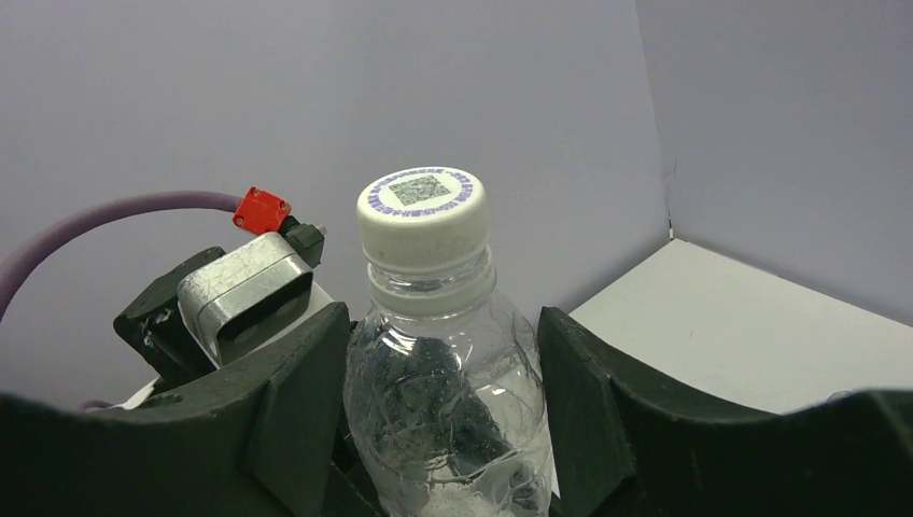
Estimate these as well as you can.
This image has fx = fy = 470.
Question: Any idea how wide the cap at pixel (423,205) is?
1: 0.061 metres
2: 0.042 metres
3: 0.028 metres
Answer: 3

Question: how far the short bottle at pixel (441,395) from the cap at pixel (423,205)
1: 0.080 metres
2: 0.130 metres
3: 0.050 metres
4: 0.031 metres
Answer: 3

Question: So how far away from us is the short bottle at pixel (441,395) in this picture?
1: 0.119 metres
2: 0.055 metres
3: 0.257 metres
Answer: 1

